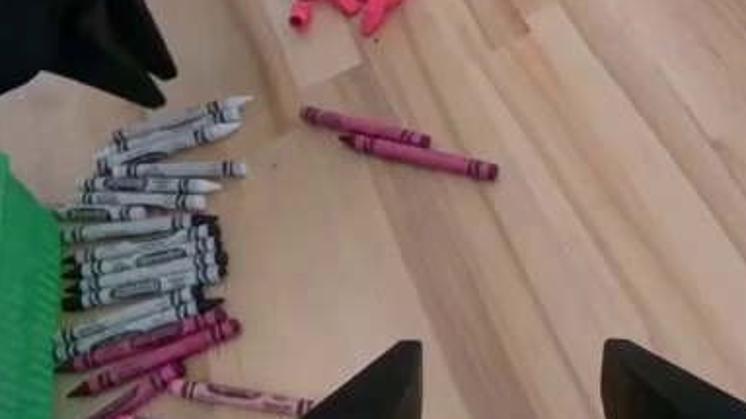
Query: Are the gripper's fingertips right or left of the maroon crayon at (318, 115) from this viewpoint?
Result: right
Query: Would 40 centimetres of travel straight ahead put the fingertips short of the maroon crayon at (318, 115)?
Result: No.
